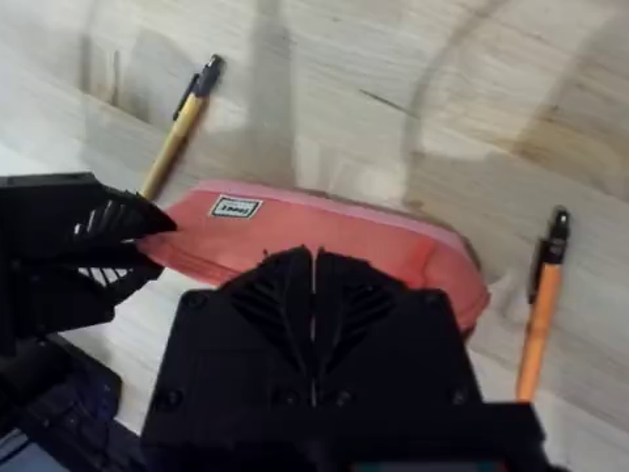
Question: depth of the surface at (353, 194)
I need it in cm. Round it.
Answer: In this image, the depth of the surface at (353, 194) is roughly 34 cm.

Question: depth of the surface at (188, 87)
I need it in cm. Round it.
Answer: In this image, the depth of the surface at (188, 87) is roughly 35 cm.

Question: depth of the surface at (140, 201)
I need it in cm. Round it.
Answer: In this image, the depth of the surface at (140, 201) is roughly 30 cm.

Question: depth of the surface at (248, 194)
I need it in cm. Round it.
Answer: In this image, the depth of the surface at (248, 194) is roughly 35 cm.

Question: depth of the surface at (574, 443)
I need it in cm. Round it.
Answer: In this image, the depth of the surface at (574, 443) is roughly 34 cm.

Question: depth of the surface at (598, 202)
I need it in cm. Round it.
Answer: In this image, the depth of the surface at (598, 202) is roughly 28 cm.

